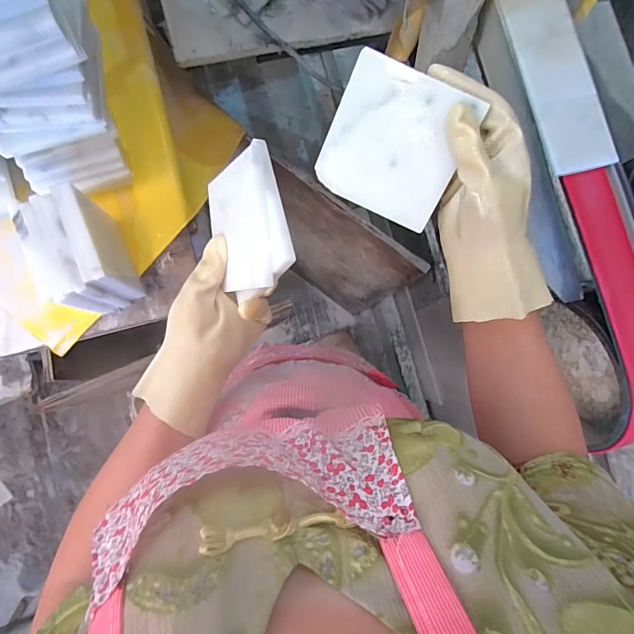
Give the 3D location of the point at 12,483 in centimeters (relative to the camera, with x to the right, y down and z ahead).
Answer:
(-88.9, 48.6, 113.2)

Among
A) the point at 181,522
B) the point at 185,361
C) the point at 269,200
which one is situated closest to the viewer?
the point at 181,522

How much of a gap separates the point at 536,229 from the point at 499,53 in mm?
267

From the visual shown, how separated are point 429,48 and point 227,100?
0.94 meters

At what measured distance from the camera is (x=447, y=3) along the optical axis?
52.6cm

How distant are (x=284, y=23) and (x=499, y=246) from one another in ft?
1.80

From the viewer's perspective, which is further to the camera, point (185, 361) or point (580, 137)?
point (580, 137)

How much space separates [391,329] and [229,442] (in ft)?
2.99

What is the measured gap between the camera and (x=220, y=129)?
653mm

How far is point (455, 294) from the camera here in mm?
307

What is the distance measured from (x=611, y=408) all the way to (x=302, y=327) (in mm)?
825

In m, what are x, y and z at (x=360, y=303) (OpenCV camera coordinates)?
(0.122, -0.037, 1.097)

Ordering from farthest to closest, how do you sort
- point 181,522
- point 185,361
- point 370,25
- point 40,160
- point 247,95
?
point 247,95 > point 370,25 > point 40,160 > point 185,361 > point 181,522

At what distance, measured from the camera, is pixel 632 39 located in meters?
0.99

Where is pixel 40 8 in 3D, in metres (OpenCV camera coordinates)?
(-0.193, -0.215, 0.270)

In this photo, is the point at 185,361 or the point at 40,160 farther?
the point at 40,160

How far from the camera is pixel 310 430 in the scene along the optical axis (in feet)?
0.81

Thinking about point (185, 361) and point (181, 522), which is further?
point (185, 361)

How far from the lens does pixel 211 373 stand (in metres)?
0.34

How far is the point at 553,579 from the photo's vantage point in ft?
0.54

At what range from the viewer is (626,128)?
1.45 metres

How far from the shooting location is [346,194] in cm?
31.5

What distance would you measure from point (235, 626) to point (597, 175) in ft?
2.21
